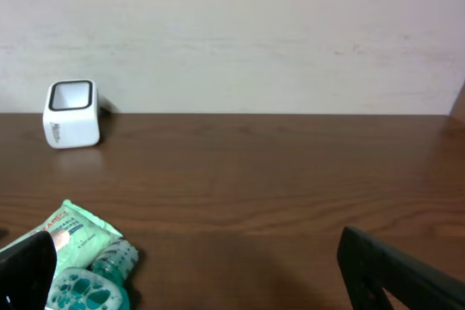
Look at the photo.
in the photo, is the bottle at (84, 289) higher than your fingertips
No.
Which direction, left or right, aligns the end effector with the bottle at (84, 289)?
Left, I think.
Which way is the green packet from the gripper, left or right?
Going by the photo, left.
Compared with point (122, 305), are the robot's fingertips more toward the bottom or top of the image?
The robot's fingertips are closer to the top edge than point (122, 305).
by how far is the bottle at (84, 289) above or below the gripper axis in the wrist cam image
4.7in down in the wrist view.
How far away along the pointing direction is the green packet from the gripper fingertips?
The green packet is 5.9in ahead.
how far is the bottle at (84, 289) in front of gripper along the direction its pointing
3.3in ahead.
